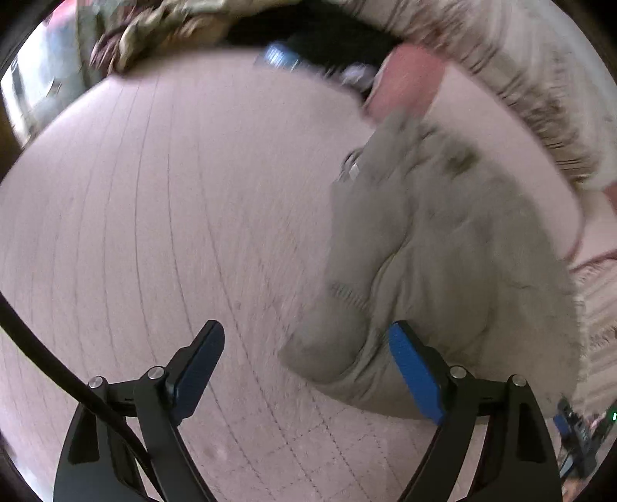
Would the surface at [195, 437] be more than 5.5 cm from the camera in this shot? yes
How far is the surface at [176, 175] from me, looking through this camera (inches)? 7.6 in
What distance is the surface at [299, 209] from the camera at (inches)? 8.6 in
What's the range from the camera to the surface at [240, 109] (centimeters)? 25.8 cm
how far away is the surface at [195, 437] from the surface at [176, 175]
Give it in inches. 8.7 in
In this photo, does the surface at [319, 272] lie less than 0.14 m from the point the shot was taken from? no
